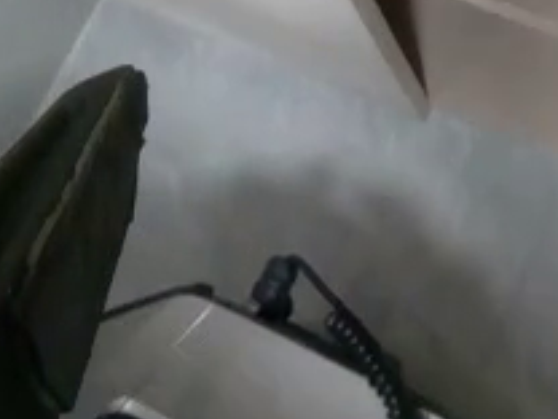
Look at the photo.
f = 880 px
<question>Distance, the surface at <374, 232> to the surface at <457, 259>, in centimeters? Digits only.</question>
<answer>8.7</answer>
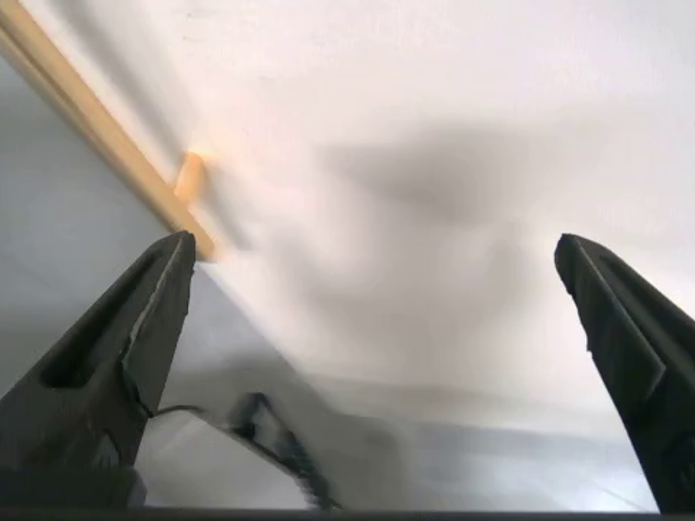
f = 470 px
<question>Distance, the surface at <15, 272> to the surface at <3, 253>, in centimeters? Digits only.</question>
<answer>3.6</answer>
